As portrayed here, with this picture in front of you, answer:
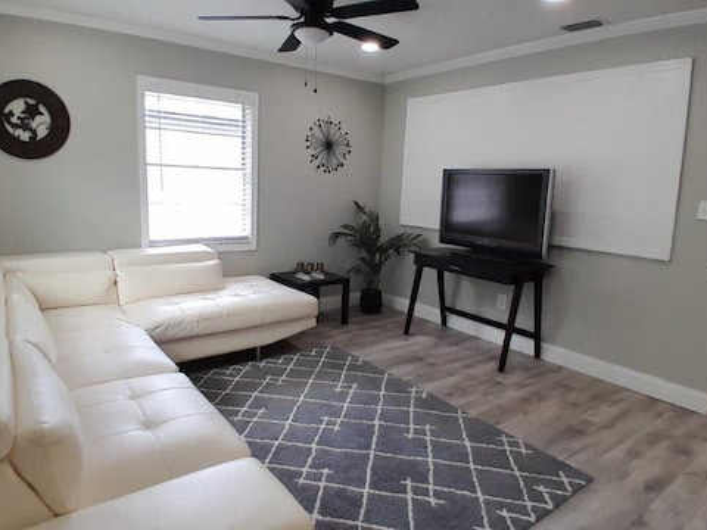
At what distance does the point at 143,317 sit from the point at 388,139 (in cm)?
323

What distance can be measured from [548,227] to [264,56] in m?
2.78

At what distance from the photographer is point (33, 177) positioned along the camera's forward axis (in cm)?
337

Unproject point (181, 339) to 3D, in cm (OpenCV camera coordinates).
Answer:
(-115, 50, 317)

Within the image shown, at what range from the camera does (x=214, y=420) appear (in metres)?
1.86

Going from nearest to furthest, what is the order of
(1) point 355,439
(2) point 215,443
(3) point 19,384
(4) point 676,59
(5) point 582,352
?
1. (3) point 19,384
2. (2) point 215,443
3. (1) point 355,439
4. (4) point 676,59
5. (5) point 582,352

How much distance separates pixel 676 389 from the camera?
3.26 m

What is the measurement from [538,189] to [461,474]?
2158mm

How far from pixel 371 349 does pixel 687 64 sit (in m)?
2.86

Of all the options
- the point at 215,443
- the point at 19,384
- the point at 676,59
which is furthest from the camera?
the point at 676,59

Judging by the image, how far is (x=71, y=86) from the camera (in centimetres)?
341

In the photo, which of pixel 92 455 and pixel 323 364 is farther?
pixel 323 364

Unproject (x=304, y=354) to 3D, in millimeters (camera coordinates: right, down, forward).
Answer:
(-393, 700, 3783)

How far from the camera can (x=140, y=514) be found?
125 cm

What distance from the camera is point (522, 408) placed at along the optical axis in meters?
3.08

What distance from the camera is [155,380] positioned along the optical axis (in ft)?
7.14

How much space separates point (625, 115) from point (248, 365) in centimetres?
314

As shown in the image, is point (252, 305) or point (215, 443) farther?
point (252, 305)

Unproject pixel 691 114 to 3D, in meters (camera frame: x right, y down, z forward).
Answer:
(2.09, -0.93, 3.11)

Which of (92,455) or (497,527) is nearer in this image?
(92,455)

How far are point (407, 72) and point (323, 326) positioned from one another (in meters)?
2.63

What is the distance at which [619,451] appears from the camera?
8.65 feet

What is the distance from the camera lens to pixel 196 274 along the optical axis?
3.68m
